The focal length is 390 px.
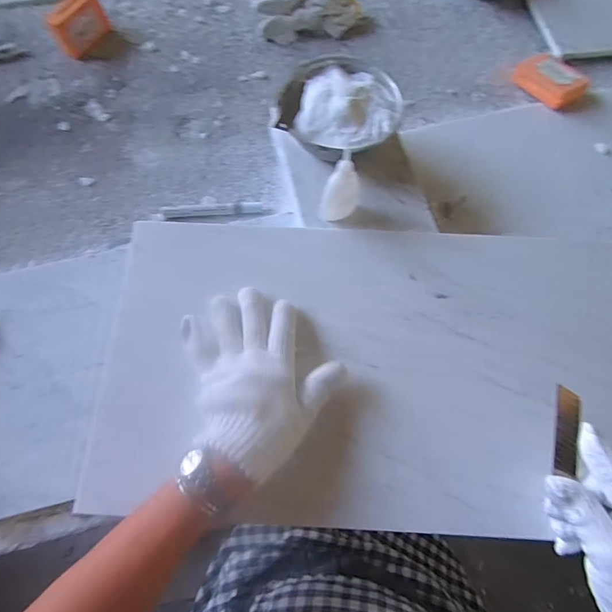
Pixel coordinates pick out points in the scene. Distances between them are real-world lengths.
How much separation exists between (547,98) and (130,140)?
0.643 meters

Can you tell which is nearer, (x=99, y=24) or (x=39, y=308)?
(x=39, y=308)

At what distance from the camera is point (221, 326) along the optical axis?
1.270 ft

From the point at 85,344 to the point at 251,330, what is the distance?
0.826 ft

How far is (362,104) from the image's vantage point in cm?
46.9

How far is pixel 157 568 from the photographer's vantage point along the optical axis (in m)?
0.267

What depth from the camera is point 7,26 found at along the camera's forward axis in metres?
0.695

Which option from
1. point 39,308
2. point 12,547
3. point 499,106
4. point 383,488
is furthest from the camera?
point 499,106

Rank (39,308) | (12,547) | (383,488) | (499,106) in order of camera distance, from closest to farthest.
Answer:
(383,488) → (12,547) → (39,308) → (499,106)

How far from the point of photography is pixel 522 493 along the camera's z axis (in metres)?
0.353

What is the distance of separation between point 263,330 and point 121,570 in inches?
8.57

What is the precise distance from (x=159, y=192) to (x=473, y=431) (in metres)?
0.517

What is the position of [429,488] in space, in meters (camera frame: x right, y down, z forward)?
(0.118, 0.175, 0.375)

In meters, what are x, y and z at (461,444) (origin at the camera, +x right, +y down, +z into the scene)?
(0.152, 0.136, 0.386)

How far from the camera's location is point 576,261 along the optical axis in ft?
1.451

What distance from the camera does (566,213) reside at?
0.585m

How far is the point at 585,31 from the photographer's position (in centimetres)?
69.3

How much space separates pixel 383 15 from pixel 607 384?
2.289 ft

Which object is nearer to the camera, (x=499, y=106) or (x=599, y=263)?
(x=599, y=263)

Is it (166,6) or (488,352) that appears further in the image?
(166,6)

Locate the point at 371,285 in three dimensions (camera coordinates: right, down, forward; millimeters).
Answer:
(71, -22, 434)

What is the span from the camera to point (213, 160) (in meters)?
0.606

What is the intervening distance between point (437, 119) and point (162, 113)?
43.7 cm
